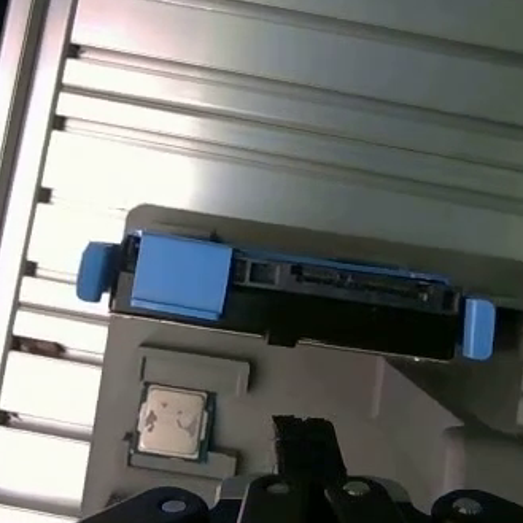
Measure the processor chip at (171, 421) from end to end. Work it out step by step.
Real span ≈ 3.6 cm
Endpoints: (138, 417), (209, 427)
Apparent span = √((209 − 138)² + (427 − 417)²) = 72 px
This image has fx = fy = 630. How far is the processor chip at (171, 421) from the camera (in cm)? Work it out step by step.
Depth = focal length × real span ÷ apparent span = 630 × 3.6 ÷ 72 = 31.5 cm
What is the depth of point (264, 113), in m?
0.34
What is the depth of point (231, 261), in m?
0.18
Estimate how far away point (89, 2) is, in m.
0.34
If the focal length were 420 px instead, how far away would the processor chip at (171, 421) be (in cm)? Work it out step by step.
Depth = focal length × real span ÷ apparent span = 420 × 3.6 ÷ 72 = 21.0 cm
